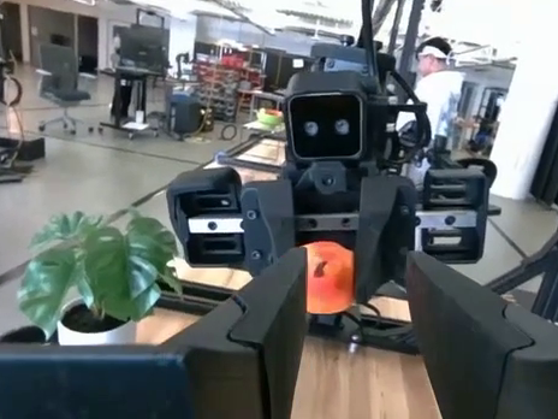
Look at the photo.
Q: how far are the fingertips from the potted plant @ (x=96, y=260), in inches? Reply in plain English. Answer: The Euclidean distance from the gripper fingertips to the potted plant @ (x=96, y=260) is 16.3 in.
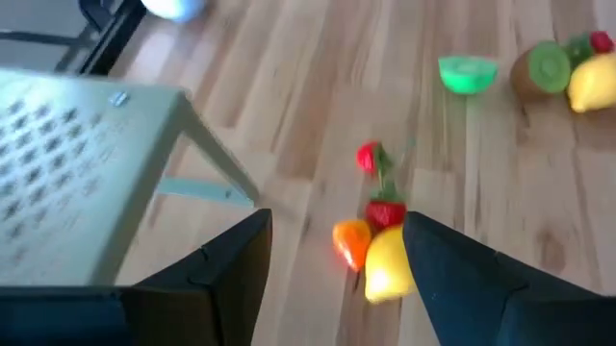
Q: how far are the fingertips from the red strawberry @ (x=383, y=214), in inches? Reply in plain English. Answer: The Euclidean distance from the gripper fingertips to the red strawberry @ (x=383, y=214) is 5.5 in.
